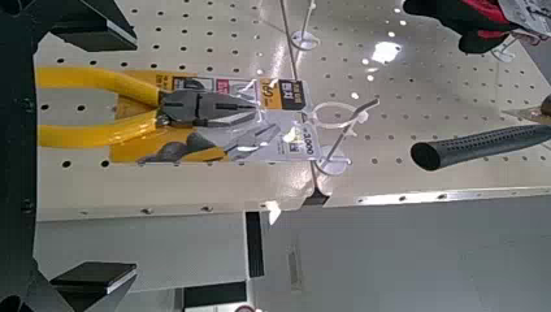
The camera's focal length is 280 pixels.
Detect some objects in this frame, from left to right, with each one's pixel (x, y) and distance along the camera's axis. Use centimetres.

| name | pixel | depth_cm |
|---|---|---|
| yellow handled pliers | [179, 108] | 17.4 |
| metal pegboard hook | [303, 39] | 35.8 |
| metal pegboard hook | [333, 161] | 28.1 |
| black handled tool | [438, 155] | 18.9 |
| metal pegboard hook | [502, 52] | 43.3 |

